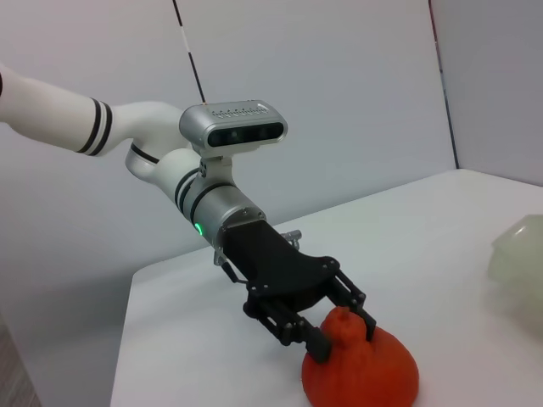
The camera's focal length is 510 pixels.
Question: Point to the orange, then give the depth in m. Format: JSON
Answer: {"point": [365, 373], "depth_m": 0.364}

